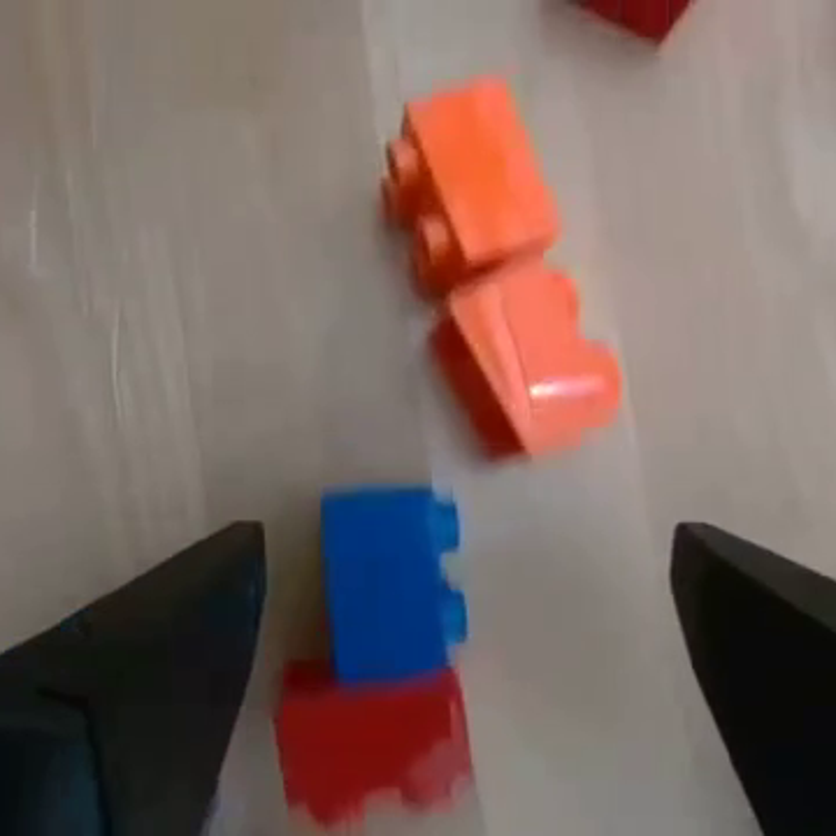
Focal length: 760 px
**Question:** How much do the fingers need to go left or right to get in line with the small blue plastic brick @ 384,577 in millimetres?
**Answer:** left by 13 mm

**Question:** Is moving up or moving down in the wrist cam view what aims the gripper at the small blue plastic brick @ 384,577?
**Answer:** down

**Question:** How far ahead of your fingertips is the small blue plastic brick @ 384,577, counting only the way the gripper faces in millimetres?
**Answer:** 13 mm

